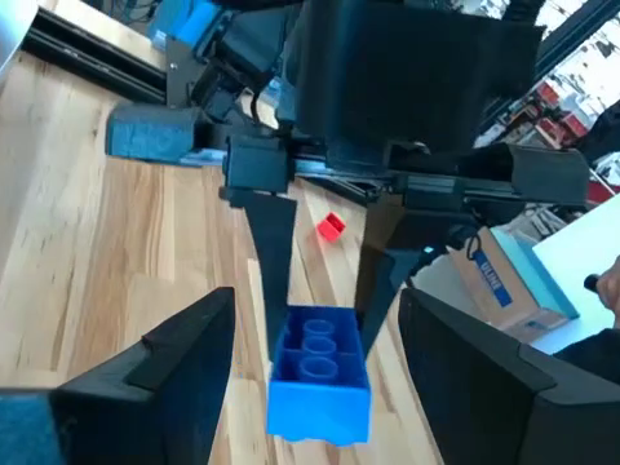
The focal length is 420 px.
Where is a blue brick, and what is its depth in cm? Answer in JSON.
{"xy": [317, 404], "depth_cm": 13.3}
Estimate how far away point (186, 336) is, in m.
0.076
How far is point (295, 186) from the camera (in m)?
0.655
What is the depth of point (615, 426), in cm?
4.8
